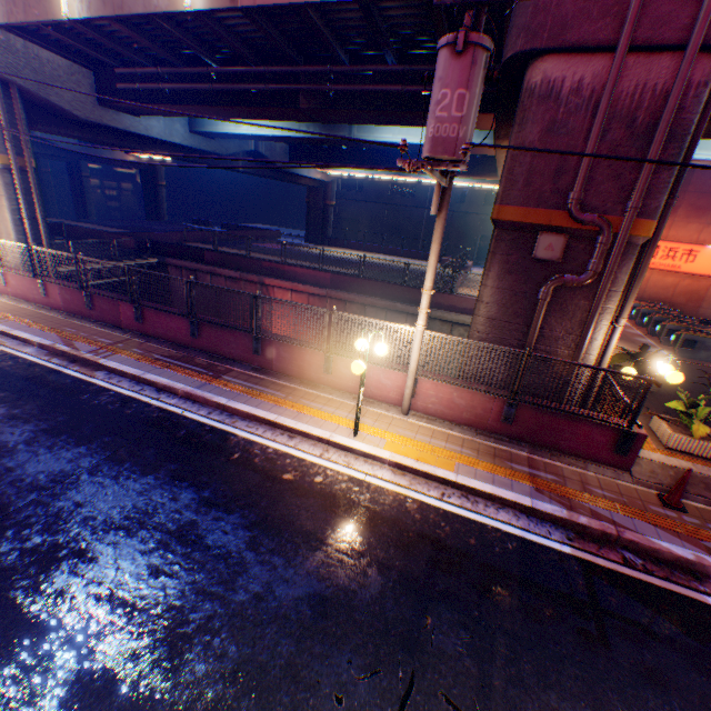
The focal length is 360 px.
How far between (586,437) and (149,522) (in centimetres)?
863

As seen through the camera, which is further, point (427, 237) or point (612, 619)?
point (427, 237)

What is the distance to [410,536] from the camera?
5.87 m

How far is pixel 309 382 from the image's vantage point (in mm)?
9945

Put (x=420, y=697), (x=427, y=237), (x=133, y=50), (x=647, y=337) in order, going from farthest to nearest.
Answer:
(x=427, y=237)
(x=647, y=337)
(x=133, y=50)
(x=420, y=697)

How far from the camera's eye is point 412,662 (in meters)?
4.21

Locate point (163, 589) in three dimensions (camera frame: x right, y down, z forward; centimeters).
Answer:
(-252, 307, 467)

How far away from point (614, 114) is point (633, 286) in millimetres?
3615

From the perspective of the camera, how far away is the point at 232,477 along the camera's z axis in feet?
21.8

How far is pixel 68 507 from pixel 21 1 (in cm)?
1720

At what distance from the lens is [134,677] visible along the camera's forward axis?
3807 millimetres

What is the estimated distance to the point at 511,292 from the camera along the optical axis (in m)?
8.81

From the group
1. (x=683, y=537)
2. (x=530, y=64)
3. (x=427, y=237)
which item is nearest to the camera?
(x=683, y=537)

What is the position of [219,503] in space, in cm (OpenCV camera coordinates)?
(-232, 252, 605)

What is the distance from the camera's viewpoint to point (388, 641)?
4.39 meters

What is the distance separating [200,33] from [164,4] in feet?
5.44

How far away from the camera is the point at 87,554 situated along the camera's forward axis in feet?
16.3

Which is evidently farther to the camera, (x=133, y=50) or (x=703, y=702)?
(x=133, y=50)

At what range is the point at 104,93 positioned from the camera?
1608 cm

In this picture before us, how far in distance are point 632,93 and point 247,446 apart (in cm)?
1037

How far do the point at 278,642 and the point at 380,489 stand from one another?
3025 mm

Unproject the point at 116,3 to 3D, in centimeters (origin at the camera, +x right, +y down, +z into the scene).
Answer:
(-733, -1076, 1088)

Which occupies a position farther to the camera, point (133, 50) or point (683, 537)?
point (133, 50)
